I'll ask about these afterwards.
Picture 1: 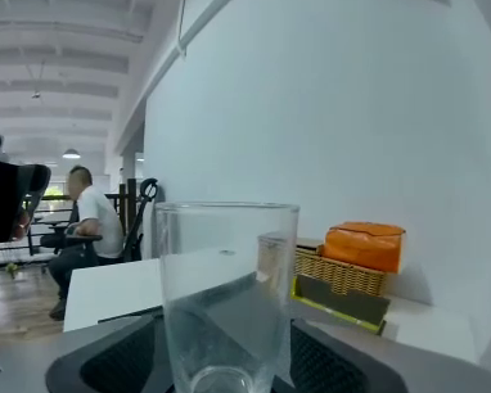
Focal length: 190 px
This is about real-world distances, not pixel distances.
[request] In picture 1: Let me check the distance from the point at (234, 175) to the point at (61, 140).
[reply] As the crow flies, the point at (234, 175) to the point at (61, 140) is 531.5 centimeters.
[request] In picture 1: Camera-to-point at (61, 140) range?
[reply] The camera is separated from the point at (61, 140) by 346.7 centimeters.
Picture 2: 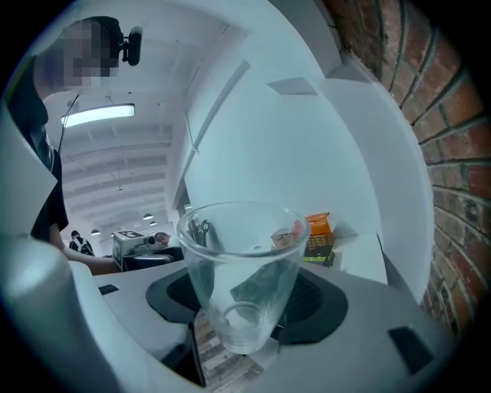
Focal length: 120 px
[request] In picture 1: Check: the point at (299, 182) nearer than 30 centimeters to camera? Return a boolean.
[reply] false
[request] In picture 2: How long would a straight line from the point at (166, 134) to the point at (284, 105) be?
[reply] The segment joining the point at (166, 134) and the point at (284, 105) has a length of 274.8 centimeters.
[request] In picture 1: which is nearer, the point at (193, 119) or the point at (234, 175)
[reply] From the camera's viewpoint, the closer of the point at (193, 119) and the point at (234, 175) is the point at (234, 175).
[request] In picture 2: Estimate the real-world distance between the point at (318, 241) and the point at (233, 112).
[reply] The vector from the point at (318, 241) to the point at (233, 112) has a length of 108.0 centimeters.
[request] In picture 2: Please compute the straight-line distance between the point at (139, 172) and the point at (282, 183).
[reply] The point at (139, 172) and the point at (282, 183) are 423.2 centimeters apart.
